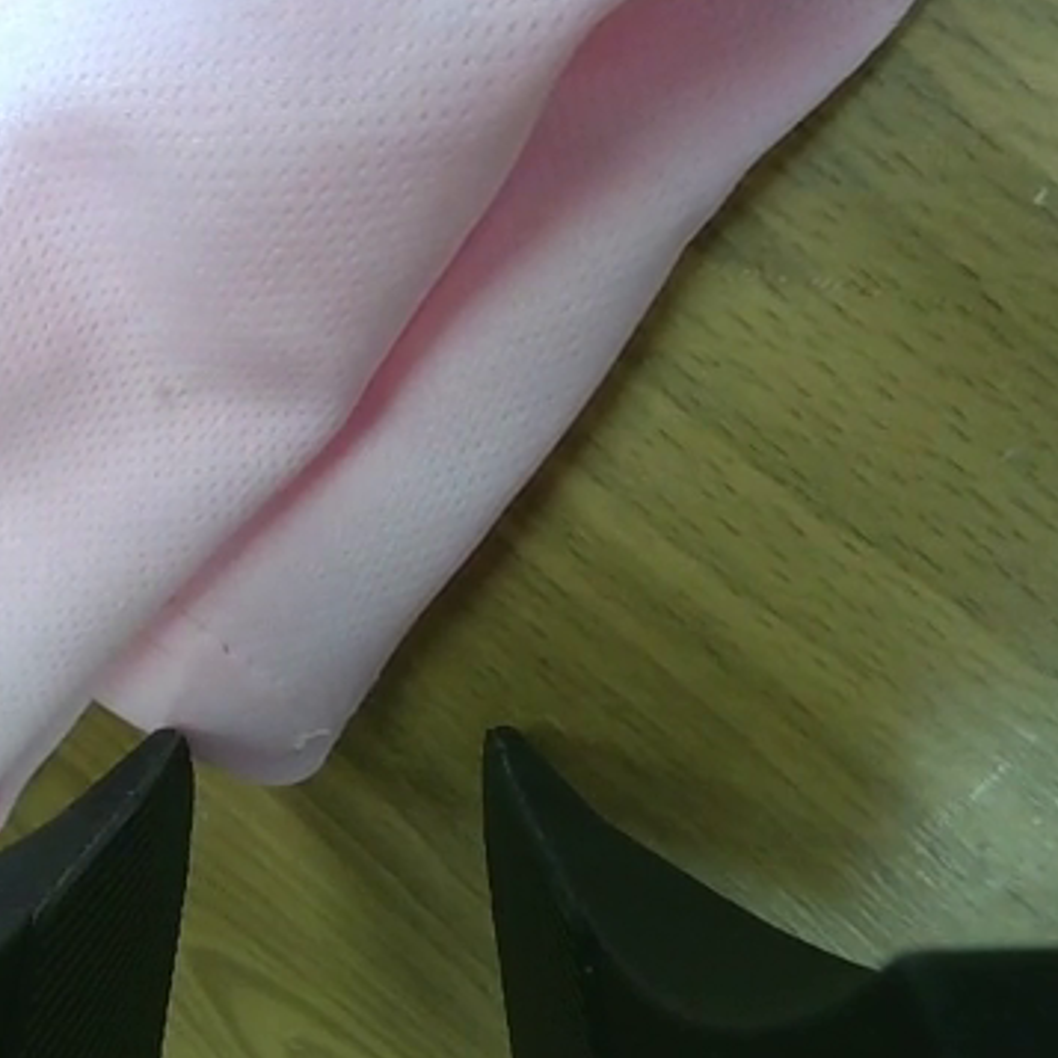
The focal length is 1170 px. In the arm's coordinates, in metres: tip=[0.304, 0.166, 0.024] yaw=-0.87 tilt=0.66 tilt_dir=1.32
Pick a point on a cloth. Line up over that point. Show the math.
Cloth: at (69, 291)
Spot straight below the gripper: (333, 754)
Gap right in the picture ≈ -0.016 m
Gap up in the picture ≈ 0.060 m
Picture right, in the arm's axes = (cos(yaw), sin(yaw)) = (cos(-0.87), sin(-0.87)) = (0.645, -0.764)
Picture up, in the arm's axes = (-sin(yaw), cos(yaw)) = (0.764, 0.645)
Move = gap right × picture right + gap up × picture up = -0.016 × (0.645, -0.764) + 0.060 × (0.764, 0.645) = (0.036, 0.051) m
New position = tip + move = (0.304, 0.166) + (0.036, 0.051) = (0.340, 0.217) m
Distance to move = √(0.036² + 0.051²) = 0.062 m
Lined up to begin with (within 0.02 m)? 0.062 ≥ 0.02, so no
